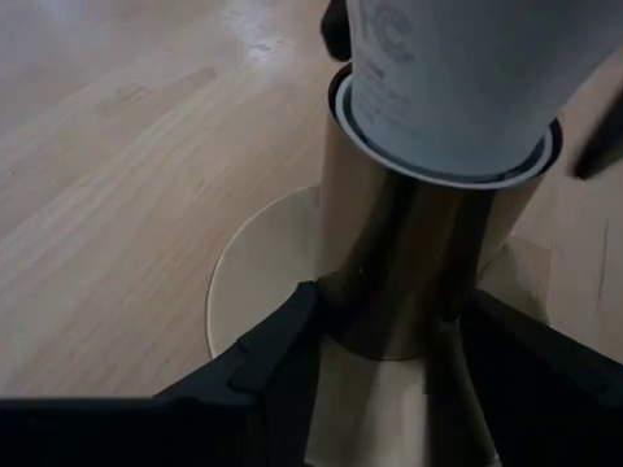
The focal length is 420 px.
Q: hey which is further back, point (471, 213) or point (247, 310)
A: point (247, 310)
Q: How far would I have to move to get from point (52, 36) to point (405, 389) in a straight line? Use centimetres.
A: about 24.7 cm
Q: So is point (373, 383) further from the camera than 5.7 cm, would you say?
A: yep
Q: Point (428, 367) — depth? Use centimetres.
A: about 11.3 cm
